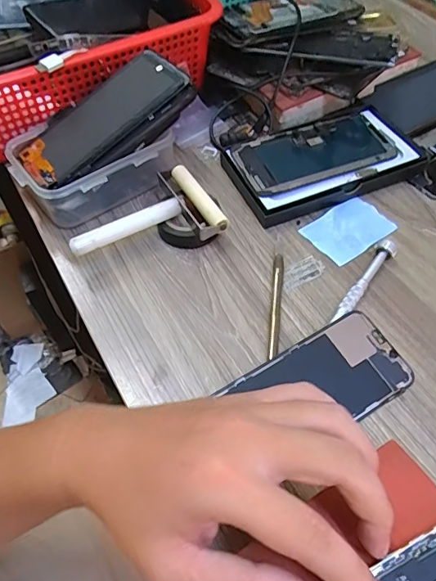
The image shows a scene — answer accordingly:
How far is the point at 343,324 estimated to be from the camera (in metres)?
0.352

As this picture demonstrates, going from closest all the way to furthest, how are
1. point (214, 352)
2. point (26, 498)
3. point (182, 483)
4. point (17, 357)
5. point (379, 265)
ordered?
point (182, 483) < point (26, 498) < point (214, 352) < point (379, 265) < point (17, 357)

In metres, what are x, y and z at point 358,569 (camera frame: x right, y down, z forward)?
(0.062, 0.123, 0.203)

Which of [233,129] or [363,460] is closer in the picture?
[363,460]

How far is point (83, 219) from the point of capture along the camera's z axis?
43.6 centimetres

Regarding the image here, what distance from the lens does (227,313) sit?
373mm

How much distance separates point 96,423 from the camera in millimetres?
260

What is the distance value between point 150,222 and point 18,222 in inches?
26.70

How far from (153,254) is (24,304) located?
2.583ft

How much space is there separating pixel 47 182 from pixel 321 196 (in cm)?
23.8

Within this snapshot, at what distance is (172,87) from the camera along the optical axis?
0.406 meters

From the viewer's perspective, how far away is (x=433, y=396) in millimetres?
327

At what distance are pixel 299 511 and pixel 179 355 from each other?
170 millimetres

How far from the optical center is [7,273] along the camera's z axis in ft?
3.289

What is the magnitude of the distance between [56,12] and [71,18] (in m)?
0.028

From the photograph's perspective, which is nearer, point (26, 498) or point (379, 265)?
point (26, 498)

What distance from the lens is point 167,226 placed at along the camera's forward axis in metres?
0.407

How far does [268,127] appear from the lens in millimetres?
494

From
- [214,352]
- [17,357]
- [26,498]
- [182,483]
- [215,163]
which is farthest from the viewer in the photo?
[17,357]

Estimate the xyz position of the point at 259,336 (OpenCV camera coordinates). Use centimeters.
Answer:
(3.2, 3.6, 36.1)

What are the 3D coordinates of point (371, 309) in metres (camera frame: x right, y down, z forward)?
(0.122, 0.015, 0.371)

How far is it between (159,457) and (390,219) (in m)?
0.316

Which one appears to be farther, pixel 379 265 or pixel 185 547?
pixel 379 265
